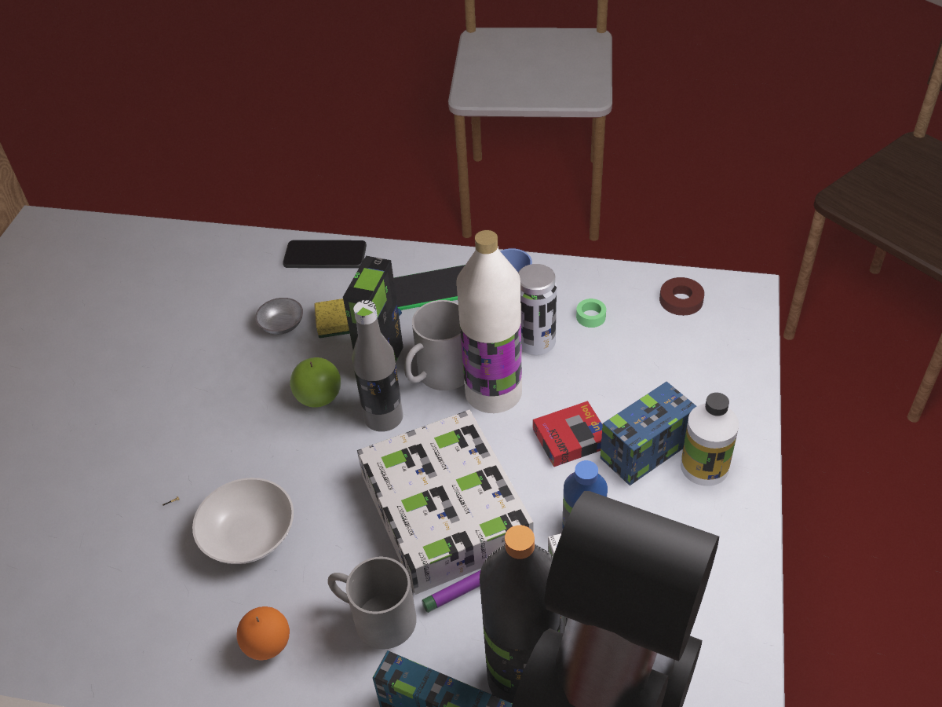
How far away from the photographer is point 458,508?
1358 mm

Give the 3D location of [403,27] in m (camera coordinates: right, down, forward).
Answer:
(-0.261, -1.251, 3.925)

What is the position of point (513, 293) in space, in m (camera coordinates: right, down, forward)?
(0.058, -0.082, 1.386)

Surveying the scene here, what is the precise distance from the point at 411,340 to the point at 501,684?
63.1 cm

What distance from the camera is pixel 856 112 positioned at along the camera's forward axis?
3.41 metres

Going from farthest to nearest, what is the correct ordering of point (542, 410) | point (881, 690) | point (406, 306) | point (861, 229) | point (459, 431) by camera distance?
1. point (861, 229)
2. point (881, 690)
3. point (406, 306)
4. point (542, 410)
5. point (459, 431)

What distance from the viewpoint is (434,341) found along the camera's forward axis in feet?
4.93

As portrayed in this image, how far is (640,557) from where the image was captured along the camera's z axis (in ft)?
2.45

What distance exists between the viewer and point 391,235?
3.10 meters

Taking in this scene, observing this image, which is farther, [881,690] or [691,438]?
[881,690]

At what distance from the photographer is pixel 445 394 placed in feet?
5.17

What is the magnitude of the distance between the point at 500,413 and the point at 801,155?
6.957 ft

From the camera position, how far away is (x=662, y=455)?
1450 millimetres

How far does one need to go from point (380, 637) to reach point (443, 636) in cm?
8.3

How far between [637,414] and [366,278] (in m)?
0.43

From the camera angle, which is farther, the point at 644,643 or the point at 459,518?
the point at 459,518

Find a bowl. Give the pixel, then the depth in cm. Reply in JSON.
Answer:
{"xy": [242, 521], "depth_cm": 143.0}

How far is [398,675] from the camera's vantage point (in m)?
1.18
